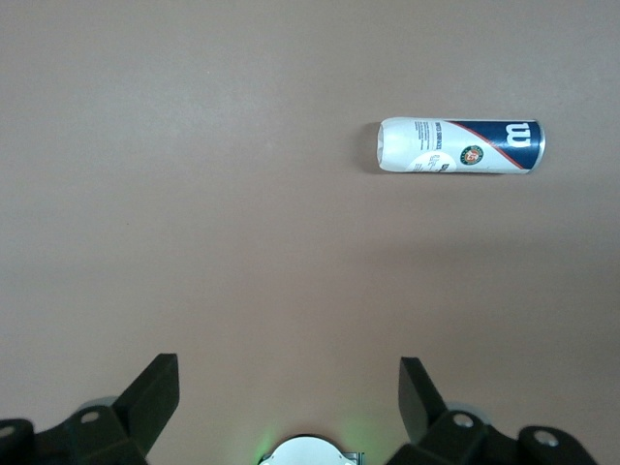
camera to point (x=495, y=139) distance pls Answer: Estimated at 49.3 cm.
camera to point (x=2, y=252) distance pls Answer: Depth: 62.6 cm.
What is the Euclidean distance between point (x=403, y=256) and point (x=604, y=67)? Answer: Straight line: 39.4 cm.
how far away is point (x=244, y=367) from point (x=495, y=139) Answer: My estimate is 54.1 cm.
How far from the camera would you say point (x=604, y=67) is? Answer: 53.6 cm.
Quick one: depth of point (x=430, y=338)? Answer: It's 64.3 cm away.
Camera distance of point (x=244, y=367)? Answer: Looks like 66.6 cm.
